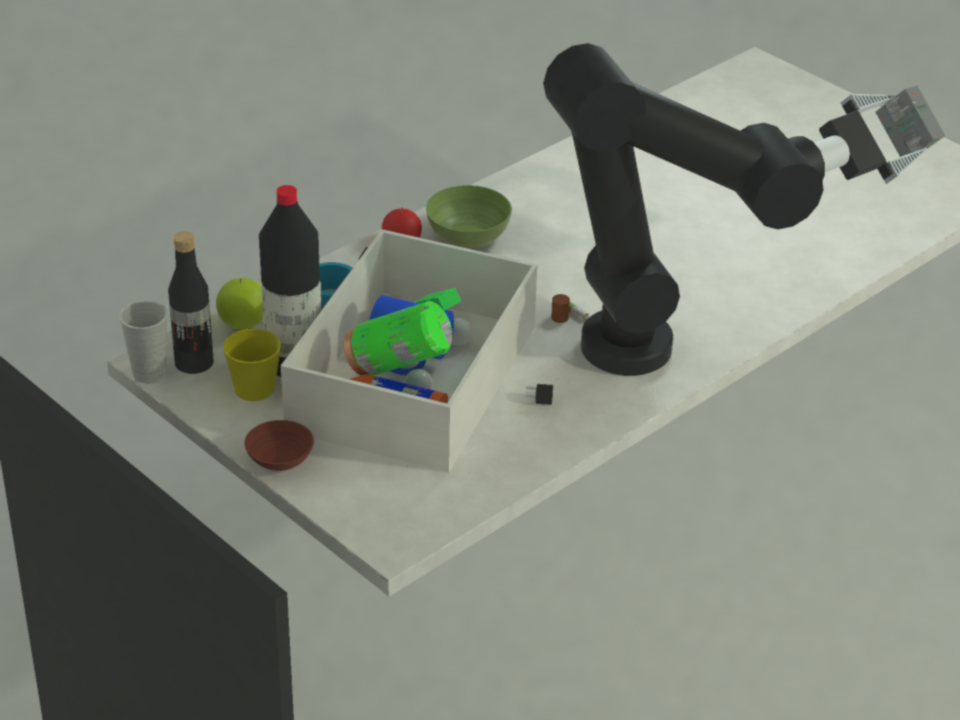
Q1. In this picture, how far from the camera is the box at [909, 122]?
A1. About 305 cm.

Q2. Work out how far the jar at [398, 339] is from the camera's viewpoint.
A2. About 291 cm.

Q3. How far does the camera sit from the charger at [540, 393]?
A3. About 301 cm.

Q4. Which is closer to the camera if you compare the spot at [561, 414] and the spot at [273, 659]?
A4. The spot at [273, 659].

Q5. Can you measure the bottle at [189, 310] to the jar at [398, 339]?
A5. About 33 cm.

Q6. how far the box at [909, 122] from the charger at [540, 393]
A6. About 70 cm.

